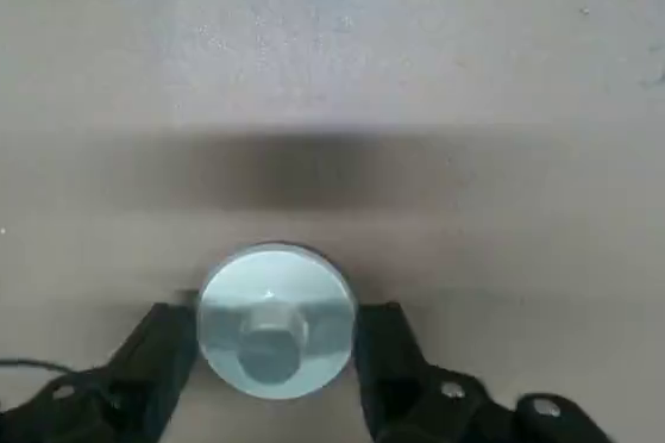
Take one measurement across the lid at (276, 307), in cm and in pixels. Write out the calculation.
Real span: about 5.8 cm
Opposite edges: (276, 243), (276, 398)
Span in pixels = 398 - 243 = 155 px
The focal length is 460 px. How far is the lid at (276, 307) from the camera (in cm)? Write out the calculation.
Distance = focal length * real span / span in pixels = 460 * 5.8 / 155 = 17.2 cm
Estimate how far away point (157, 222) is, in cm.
17.5
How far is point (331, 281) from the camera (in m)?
0.168
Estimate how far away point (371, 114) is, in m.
0.168
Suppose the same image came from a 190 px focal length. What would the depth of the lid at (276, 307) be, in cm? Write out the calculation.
Distance = focal length * real span / span in pixels = 190 * 5.8 / 155 = 7.1 cm
